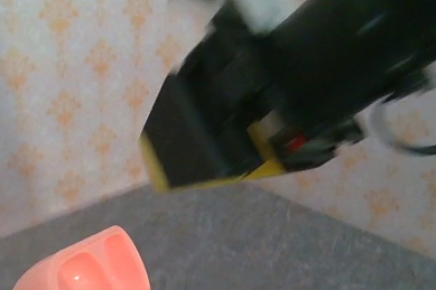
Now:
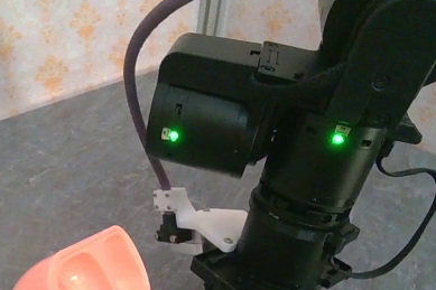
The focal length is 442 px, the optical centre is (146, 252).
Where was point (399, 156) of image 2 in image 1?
[403, 263]
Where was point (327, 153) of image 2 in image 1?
moved
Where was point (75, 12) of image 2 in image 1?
[93, 133]
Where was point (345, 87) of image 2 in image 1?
moved
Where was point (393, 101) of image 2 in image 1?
moved
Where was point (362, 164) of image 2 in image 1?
moved
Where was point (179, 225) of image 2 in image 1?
out of view
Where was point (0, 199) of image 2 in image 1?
out of view
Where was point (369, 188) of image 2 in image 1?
out of view
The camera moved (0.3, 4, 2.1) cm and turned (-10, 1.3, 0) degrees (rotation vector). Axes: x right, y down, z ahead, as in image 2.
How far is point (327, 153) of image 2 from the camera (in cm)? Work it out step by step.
Same point in image 1: it moved, so can't triangulate
Depth by eye ≈ 22.6 cm
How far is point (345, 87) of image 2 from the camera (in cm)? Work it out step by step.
Same point in image 1: it moved, so can't triangulate
Depth by eye ≈ 19.1 cm
